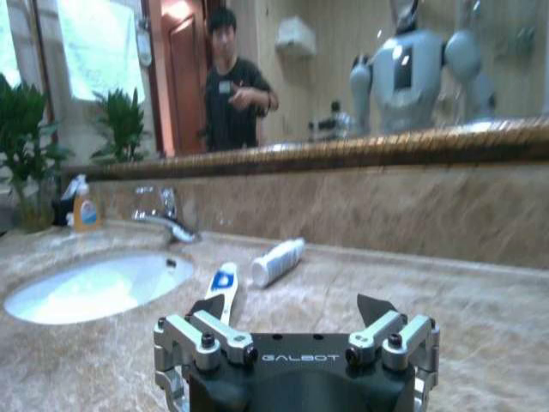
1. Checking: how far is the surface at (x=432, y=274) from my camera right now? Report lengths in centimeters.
I'd estimate 46.6 cm.
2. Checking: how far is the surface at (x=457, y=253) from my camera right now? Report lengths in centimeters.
I'd estimate 49.2 cm.
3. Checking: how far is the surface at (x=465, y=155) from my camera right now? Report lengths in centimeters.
I'd estimate 46.7 cm.
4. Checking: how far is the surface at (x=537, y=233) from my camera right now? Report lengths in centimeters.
I'd estimate 43.1 cm.
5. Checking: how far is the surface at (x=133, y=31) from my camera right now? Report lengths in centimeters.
I'd estimate 170.0 cm.
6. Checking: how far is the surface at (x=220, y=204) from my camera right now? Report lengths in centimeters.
I'd estimate 80.0 cm.
